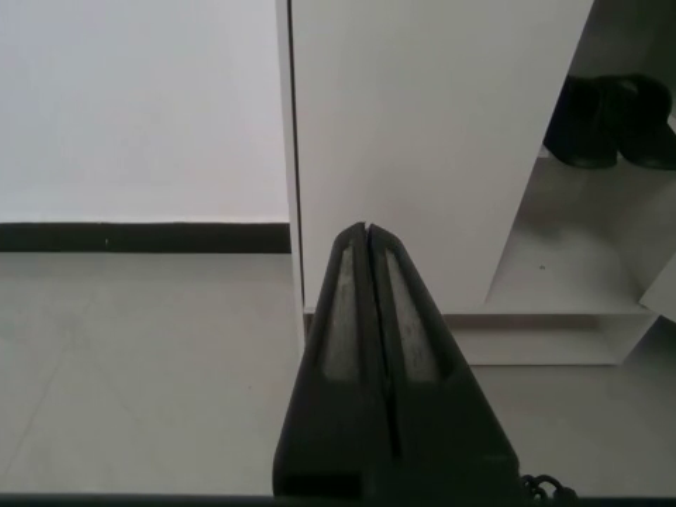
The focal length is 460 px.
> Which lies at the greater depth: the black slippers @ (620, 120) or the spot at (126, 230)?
spot at (126, 230)
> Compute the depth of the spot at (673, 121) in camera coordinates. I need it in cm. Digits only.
69
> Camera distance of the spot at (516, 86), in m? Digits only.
0.48
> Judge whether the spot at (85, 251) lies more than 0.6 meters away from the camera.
yes
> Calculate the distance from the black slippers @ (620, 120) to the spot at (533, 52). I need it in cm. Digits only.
28
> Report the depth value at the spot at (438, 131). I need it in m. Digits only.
0.51
